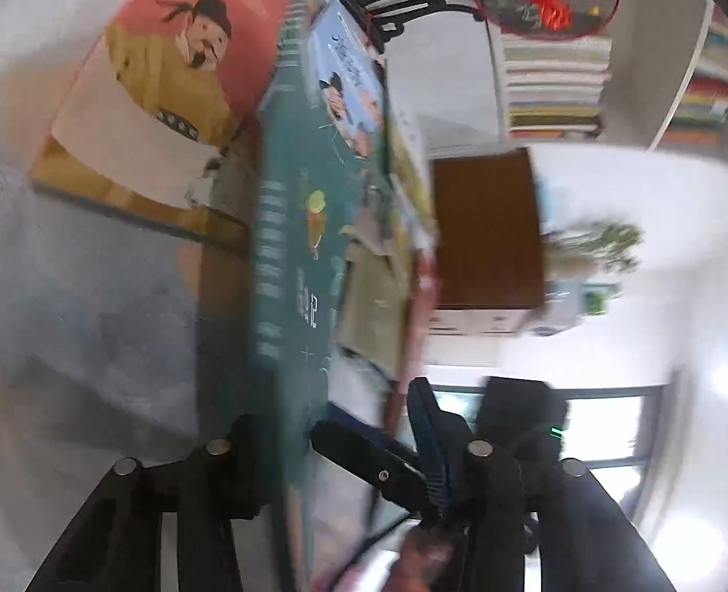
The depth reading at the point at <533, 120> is 582 mm.
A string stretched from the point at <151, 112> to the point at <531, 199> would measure 704 mm.
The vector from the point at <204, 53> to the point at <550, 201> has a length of 868 mm.
